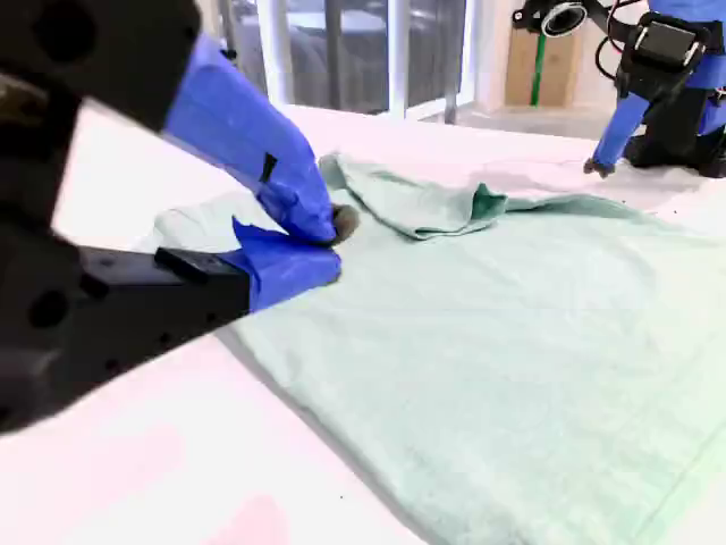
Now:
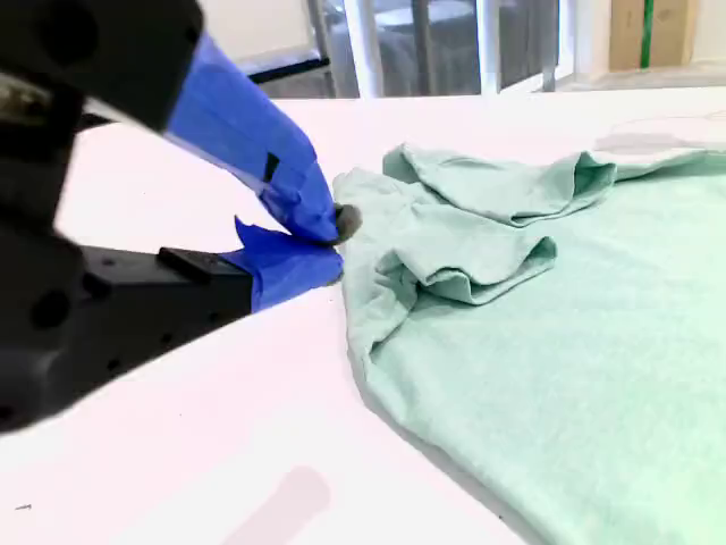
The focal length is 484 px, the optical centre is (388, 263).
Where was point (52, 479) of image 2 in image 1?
out of view
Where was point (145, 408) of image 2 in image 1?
hidden
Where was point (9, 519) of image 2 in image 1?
out of view
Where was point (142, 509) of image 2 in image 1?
out of view
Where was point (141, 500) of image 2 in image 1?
out of view
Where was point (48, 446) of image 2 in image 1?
out of view
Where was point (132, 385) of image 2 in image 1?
out of view
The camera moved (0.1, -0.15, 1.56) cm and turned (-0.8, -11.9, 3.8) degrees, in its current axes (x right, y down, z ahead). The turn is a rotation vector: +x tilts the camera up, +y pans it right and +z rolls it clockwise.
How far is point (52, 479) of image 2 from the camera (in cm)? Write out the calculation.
Same point in image 1: out of view, so can't triangulate
Estimated depth ~ 15.5 cm
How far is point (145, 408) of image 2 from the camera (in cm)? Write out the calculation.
Same point in image 1: hidden, so can't triangulate
Estimated depth ~ 18.2 cm
